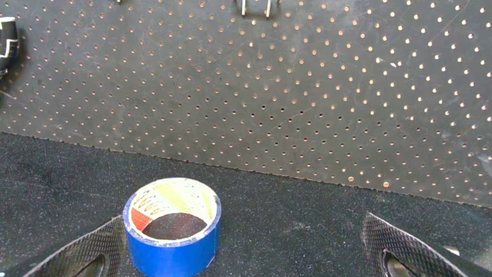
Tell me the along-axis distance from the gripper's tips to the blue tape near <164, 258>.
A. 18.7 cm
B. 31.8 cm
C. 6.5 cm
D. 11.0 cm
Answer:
C.
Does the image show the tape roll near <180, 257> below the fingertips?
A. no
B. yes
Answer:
B.
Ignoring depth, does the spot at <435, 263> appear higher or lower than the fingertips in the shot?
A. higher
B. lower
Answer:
B.
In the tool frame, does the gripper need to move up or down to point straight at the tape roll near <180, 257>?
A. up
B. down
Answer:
B.
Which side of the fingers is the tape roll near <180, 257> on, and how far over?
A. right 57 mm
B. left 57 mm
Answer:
B.
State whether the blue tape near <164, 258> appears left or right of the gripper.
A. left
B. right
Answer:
A.
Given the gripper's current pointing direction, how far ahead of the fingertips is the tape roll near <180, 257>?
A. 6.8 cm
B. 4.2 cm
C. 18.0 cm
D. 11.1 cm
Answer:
A.
